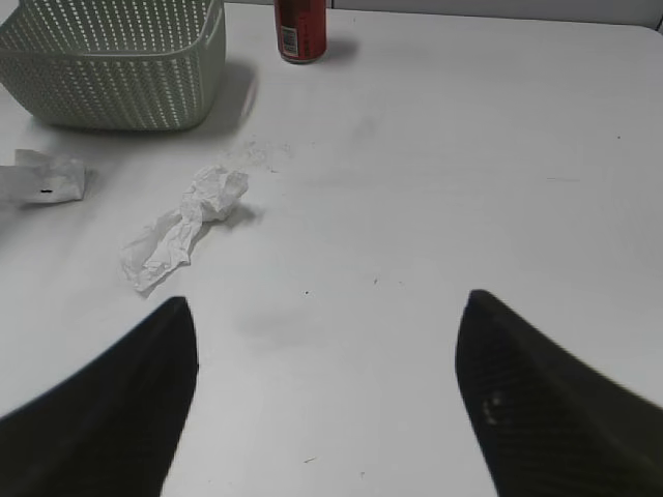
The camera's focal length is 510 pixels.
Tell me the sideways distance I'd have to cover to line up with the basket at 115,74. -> 0.168 m left
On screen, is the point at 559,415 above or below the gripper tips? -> Below
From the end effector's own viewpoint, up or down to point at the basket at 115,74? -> Up
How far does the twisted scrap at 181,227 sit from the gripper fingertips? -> 0.317 m
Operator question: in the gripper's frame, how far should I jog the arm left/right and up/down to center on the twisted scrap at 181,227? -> 0.114 m left / 0.096 m down
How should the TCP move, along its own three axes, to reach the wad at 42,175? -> 0.239 m left / 0.067 m down / 0.327 m forward
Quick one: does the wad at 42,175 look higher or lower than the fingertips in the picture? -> Higher
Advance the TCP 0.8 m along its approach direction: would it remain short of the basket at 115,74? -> Nope
